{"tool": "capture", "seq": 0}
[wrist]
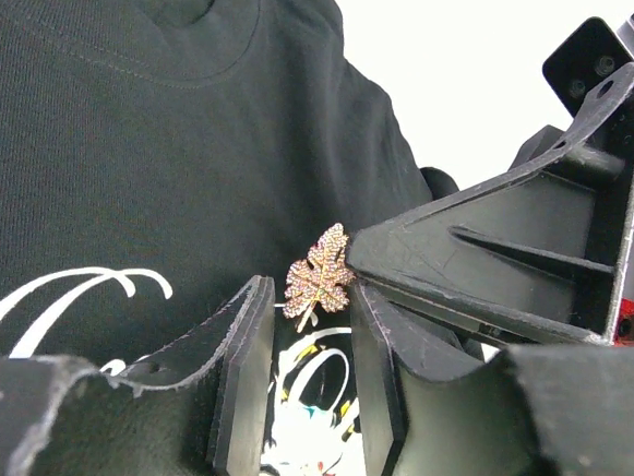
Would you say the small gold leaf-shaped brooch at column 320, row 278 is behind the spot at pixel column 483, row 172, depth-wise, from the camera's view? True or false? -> false
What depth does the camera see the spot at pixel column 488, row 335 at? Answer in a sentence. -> The spot at pixel column 488, row 335 sits about 6.0 inches away.
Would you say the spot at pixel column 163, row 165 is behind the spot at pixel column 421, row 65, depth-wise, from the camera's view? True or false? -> false
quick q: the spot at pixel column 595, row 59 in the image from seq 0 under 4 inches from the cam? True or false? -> false
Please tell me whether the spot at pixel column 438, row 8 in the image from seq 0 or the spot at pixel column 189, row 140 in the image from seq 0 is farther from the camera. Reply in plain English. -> the spot at pixel column 438, row 8 in the image from seq 0
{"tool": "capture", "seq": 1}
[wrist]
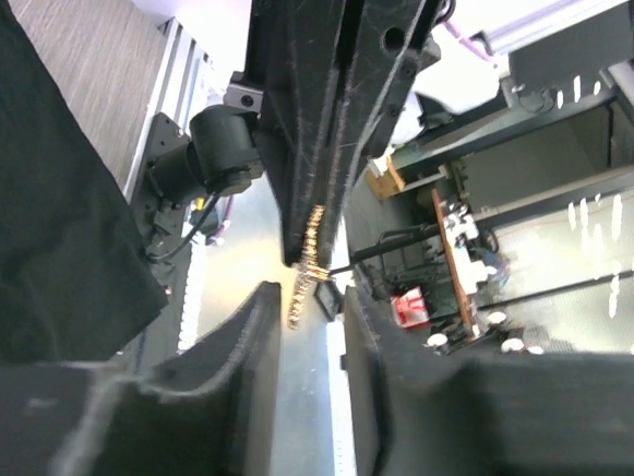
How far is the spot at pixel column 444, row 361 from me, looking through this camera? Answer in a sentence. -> The spot at pixel column 444, row 361 sits about 3.1 inches away.
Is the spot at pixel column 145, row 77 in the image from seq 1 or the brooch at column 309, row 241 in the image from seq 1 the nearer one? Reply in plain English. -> the brooch at column 309, row 241 in the image from seq 1
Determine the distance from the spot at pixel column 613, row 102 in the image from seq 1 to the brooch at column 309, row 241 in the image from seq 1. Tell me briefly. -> Approximately 187.9 inches.
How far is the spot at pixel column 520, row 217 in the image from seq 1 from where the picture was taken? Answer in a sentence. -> Its depth is about 157.3 inches.
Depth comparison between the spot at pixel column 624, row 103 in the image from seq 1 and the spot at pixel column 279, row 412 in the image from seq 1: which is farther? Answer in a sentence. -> It would be the spot at pixel column 624, row 103 in the image from seq 1.
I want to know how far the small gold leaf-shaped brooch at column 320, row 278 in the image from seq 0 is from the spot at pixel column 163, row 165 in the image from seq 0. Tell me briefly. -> Close to 2.8 inches.
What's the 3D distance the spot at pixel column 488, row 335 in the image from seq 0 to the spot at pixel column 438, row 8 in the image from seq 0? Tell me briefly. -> About 10.6 inches, straight-line.
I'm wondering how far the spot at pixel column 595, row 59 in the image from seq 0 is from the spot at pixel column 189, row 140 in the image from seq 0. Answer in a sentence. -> They're about 7.1 inches apart.
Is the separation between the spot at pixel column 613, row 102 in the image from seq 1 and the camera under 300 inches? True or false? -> true
